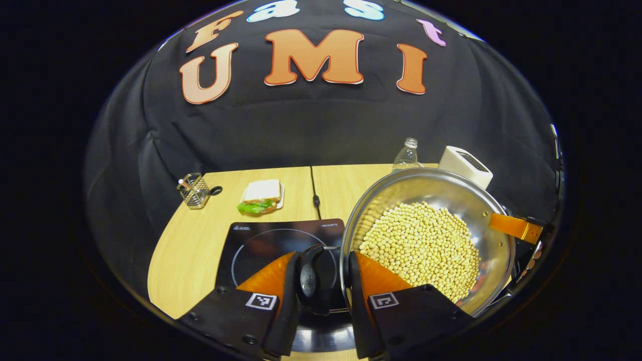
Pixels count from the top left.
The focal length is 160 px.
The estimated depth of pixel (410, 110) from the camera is 21.4 inches.
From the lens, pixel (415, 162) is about 12.5 inches away.
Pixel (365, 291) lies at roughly 2.7 inches from the camera.
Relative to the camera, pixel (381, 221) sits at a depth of 6.8 inches.
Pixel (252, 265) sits 9.4 inches from the camera.
